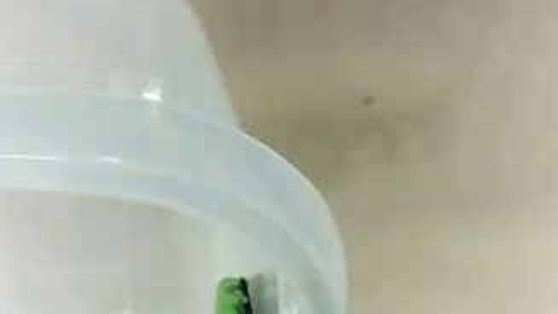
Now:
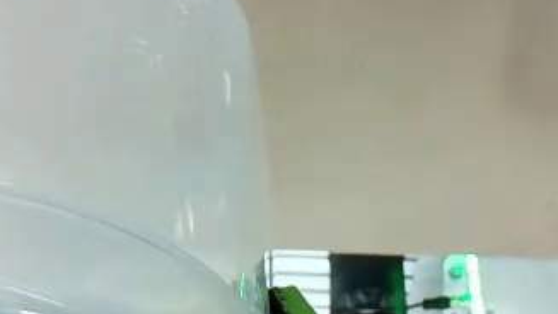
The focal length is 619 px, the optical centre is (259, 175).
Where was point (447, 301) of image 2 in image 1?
out of view
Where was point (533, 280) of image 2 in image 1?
out of view
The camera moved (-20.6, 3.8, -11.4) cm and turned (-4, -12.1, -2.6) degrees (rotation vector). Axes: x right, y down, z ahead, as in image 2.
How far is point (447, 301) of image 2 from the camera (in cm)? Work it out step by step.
Same point in image 1: out of view, so can't triangulate
Estimated depth ≈ 59.4 cm
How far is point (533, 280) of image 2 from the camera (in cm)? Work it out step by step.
Same point in image 1: out of view, so can't triangulate
Estimated depth ≈ 51.4 cm
